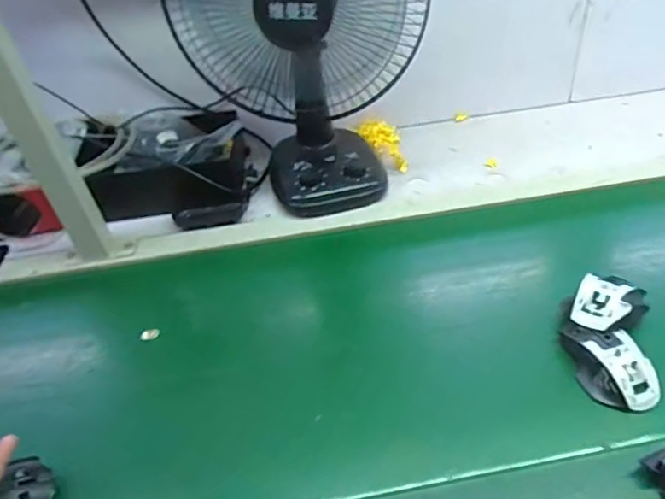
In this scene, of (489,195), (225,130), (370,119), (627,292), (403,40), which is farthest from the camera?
(370,119)

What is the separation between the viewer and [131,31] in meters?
0.783

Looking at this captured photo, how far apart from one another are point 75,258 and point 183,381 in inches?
9.64

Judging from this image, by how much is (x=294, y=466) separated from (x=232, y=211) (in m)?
0.443

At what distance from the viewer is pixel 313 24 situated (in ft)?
2.035

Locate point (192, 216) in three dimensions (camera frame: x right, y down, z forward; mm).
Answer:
(-215, -51, 821)

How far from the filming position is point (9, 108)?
646mm

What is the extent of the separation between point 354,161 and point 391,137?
0.454 ft

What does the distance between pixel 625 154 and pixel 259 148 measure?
627mm

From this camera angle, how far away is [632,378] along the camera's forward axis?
0.515 m

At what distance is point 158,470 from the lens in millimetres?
834

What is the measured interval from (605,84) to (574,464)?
2.574ft

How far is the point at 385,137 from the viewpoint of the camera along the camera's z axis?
0.927 meters

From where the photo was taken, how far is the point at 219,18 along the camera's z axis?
68.2 centimetres

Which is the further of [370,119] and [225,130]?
[370,119]

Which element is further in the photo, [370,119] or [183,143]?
[370,119]

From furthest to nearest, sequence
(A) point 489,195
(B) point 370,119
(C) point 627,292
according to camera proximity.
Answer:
(B) point 370,119 → (A) point 489,195 → (C) point 627,292

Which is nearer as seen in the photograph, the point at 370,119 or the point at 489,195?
the point at 489,195

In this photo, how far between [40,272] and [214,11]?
442 millimetres

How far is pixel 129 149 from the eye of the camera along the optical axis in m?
0.830

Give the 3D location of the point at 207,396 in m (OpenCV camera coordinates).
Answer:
(-0.203, 0.240, 0.865)

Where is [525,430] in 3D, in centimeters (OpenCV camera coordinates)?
(36.7, 34.3, 97.4)

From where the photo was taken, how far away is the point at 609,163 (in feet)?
2.741
